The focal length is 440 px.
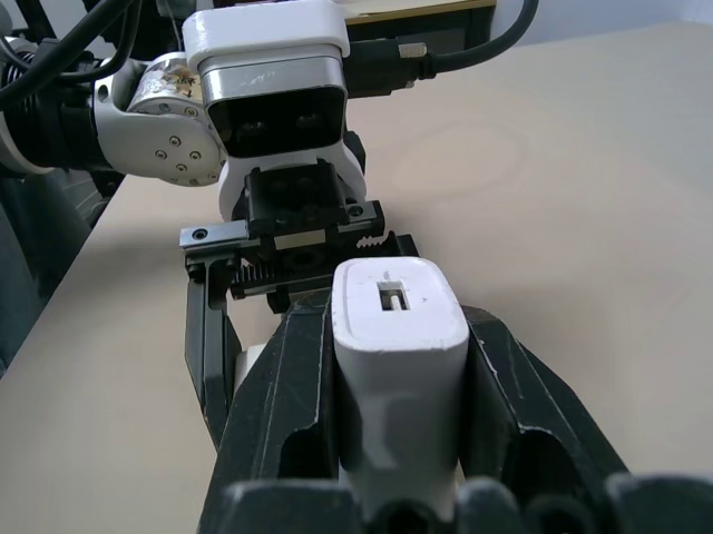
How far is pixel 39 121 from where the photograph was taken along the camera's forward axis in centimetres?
22.2

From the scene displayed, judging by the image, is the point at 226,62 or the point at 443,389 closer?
the point at 443,389

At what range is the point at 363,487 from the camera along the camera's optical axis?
0.248ft

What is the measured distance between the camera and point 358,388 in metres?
0.068

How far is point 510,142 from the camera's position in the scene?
0.379 meters

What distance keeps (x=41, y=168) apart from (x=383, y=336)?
0.859ft

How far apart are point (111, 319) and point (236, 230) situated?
5.03 inches

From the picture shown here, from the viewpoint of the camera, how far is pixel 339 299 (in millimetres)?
77

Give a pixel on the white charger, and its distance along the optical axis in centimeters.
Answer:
(394,356), 6.7 centimeters

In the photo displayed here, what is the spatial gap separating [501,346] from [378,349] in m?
0.021

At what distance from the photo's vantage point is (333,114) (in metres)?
0.142

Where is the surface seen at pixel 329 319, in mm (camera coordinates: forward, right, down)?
(79, -4, 10)

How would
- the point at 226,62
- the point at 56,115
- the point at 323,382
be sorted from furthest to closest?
the point at 56,115
the point at 226,62
the point at 323,382

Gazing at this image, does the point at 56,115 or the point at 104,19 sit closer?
the point at 104,19

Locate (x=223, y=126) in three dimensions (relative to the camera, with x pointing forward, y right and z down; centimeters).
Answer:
(13.7, -4.0, -4.3)

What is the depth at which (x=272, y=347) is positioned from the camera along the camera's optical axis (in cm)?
7.2

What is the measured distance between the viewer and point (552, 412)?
0.061 metres

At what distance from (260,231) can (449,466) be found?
0.335 ft
